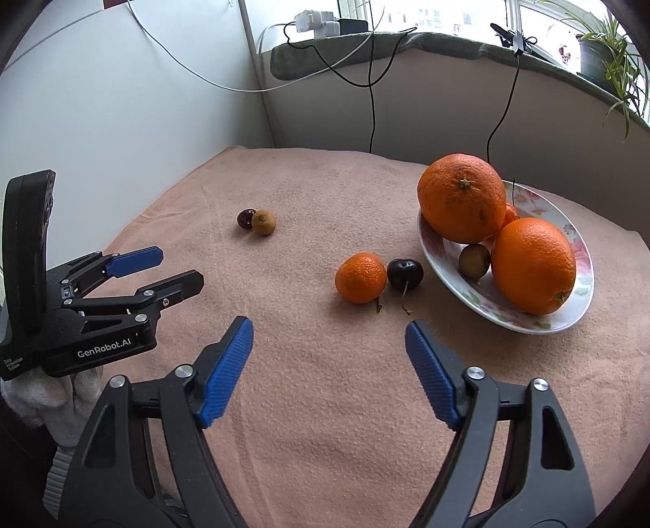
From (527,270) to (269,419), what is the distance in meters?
0.185

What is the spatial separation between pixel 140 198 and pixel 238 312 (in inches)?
12.02

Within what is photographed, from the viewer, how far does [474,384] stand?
61mm

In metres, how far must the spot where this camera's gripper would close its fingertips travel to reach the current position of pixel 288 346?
0.053

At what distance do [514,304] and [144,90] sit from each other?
0.527 meters

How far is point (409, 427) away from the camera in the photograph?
116mm

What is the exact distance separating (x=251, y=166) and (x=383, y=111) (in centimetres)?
25.9

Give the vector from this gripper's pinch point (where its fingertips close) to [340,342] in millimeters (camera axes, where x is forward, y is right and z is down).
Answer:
(33, 8, 22)

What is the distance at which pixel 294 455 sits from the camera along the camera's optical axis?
0.372 ft

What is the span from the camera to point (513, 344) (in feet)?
0.440

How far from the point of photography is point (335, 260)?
0.218 metres

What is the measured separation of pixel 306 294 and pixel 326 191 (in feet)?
0.463

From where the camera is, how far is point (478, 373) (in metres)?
0.066

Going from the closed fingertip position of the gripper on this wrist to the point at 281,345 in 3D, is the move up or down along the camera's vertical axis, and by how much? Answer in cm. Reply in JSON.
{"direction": "down", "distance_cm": 2.6}

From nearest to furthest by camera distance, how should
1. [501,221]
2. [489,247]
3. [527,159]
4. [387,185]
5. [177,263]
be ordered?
1. [501,221]
2. [489,247]
3. [177,263]
4. [387,185]
5. [527,159]

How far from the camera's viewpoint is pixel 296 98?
461mm

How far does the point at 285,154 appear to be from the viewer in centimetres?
38.4

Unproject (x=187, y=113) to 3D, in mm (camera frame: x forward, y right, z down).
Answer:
(347, -252, -258)

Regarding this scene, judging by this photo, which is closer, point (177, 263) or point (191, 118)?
point (177, 263)

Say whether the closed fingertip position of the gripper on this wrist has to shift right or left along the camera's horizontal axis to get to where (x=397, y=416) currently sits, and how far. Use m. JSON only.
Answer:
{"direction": "right", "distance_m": 0.041}

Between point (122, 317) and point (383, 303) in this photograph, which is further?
point (383, 303)

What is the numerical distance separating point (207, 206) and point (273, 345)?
0.782 feet

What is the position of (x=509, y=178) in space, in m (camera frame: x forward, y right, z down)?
(0.362, 0.342, -0.146)

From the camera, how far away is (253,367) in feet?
0.516

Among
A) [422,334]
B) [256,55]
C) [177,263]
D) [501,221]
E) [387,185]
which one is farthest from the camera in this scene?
[256,55]

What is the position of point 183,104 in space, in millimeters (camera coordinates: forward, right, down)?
(330, -255, -271)

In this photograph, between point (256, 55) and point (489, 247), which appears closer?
point (489, 247)
